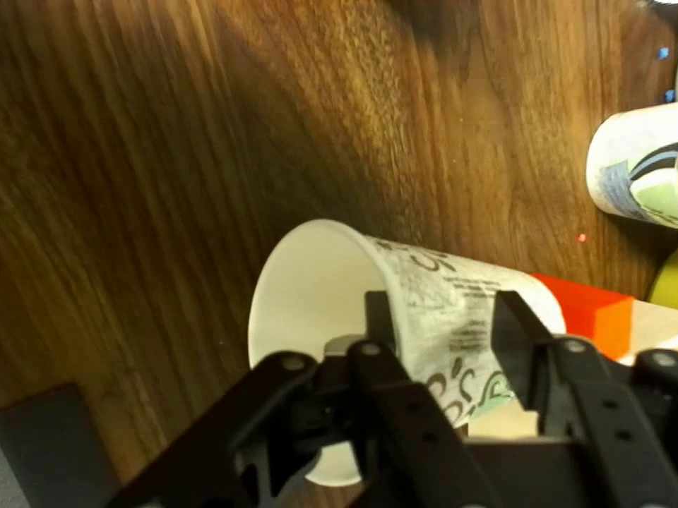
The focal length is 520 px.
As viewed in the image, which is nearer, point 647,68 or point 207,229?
point 207,229

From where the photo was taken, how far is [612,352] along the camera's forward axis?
9.55 inches

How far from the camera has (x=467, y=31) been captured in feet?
0.797

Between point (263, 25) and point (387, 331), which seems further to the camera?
point (263, 25)

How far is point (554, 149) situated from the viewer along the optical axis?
0.289 m

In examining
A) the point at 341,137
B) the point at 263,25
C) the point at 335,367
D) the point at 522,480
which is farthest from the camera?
the point at 341,137

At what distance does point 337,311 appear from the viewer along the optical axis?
20.8cm

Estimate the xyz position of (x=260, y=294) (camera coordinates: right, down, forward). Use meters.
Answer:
(-0.030, 0.016, 0.201)

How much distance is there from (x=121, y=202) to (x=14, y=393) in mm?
73

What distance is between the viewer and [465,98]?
0.250 meters

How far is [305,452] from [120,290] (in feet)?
0.341

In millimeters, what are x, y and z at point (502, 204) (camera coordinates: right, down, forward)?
(88, -27, 277)

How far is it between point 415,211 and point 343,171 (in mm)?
45

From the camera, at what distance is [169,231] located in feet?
0.633

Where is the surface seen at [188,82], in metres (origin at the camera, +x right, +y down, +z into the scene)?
(-0.054, -0.061, 0.187)

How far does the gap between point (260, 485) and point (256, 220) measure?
0.408 ft

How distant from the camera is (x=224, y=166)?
0.199 meters

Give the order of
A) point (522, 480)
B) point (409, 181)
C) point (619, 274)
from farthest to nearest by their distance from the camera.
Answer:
point (619, 274) → point (409, 181) → point (522, 480)

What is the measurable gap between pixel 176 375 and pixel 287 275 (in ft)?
0.193

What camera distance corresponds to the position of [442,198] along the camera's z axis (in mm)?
256

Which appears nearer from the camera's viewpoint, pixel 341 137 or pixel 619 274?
pixel 341 137

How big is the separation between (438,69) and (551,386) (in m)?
0.166

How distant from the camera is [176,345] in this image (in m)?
0.202
